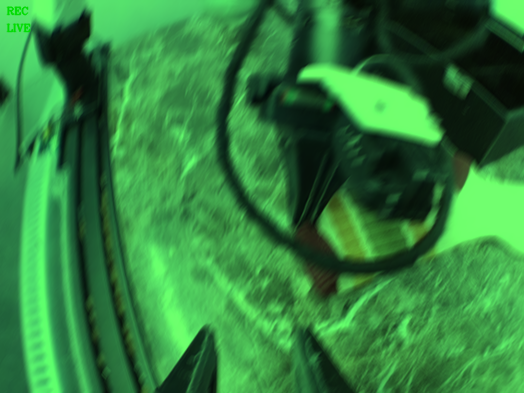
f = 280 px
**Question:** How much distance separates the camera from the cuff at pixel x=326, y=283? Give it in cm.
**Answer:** Looking through the camera, the cuff at pixel x=326, y=283 is about 17.5 centimetres away.

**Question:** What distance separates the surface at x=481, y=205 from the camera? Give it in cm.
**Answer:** From where the picture was taken, the surface at x=481, y=205 is about 20.3 centimetres away.

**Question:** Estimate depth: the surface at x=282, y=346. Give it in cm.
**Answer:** The z-distance from the camera to the surface at x=282, y=346 is 16.7 centimetres.

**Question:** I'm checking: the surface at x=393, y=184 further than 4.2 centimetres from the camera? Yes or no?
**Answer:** Yes.

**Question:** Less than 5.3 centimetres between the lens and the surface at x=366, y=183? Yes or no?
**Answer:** No.

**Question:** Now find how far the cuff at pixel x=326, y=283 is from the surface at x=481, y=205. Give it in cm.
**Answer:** The surface at x=481, y=205 and the cuff at pixel x=326, y=283 are 17.5 centimetres apart.

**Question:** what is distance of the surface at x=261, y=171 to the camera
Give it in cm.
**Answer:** Along the camera's viewing axis, the surface at x=261, y=171 is 25.1 centimetres out.

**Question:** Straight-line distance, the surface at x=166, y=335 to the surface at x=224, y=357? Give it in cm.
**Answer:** A string stretched from the surface at x=166, y=335 to the surface at x=224, y=357 would measure 4.4 centimetres.

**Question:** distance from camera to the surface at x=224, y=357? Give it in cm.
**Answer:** The distance between the lens and the surface at x=224, y=357 is 16.6 centimetres.

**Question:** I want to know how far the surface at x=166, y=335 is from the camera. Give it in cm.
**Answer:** The range from the camera to the surface at x=166, y=335 is 17.7 centimetres.

